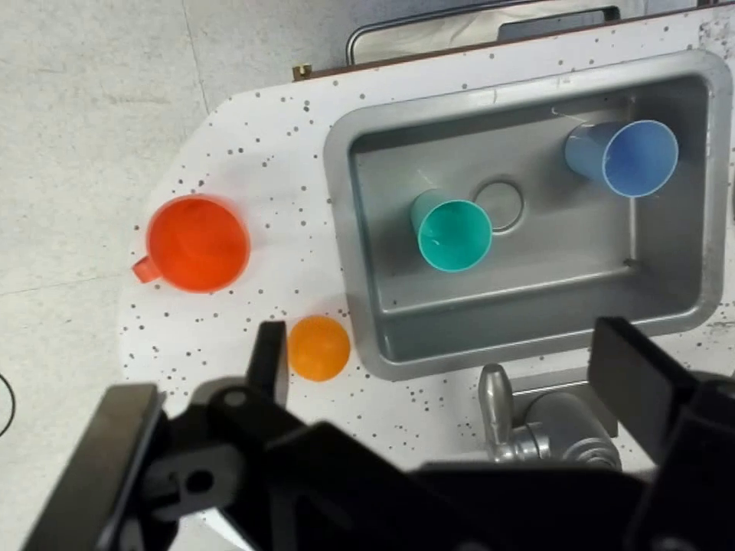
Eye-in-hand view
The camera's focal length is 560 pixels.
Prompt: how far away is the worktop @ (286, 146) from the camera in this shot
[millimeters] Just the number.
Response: 346

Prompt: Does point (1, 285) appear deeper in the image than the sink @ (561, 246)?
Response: yes

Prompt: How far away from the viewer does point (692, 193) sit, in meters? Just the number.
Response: 0.369

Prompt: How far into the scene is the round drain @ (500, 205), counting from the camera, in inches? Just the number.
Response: 16.5

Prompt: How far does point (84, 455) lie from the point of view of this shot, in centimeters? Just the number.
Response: 8.6

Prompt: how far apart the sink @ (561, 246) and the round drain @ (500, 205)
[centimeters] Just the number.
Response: 5.8

